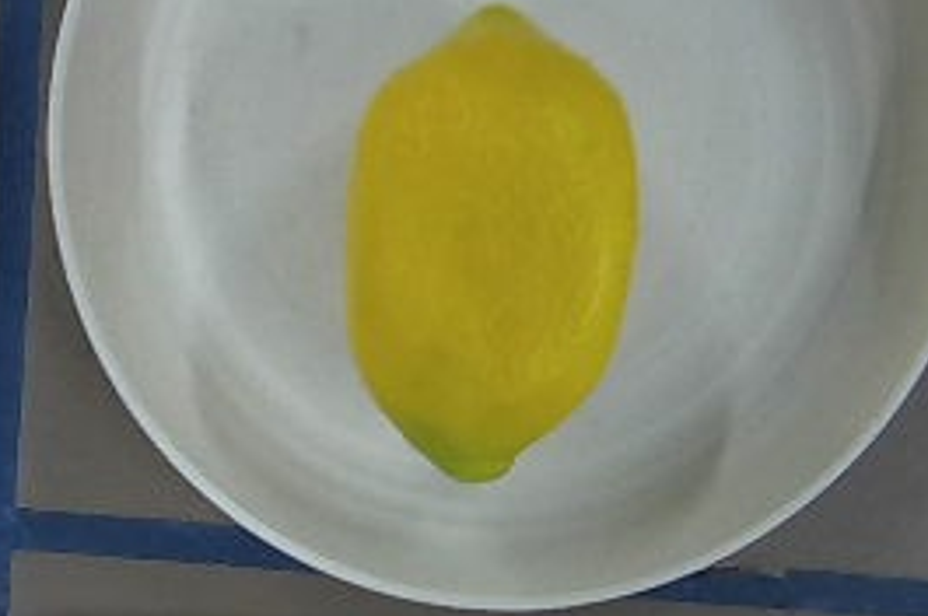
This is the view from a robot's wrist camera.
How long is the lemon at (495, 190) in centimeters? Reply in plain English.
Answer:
About 9.4 cm, I think.
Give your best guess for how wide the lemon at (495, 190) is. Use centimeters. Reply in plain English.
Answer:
I'd estimate 5.5 cm.
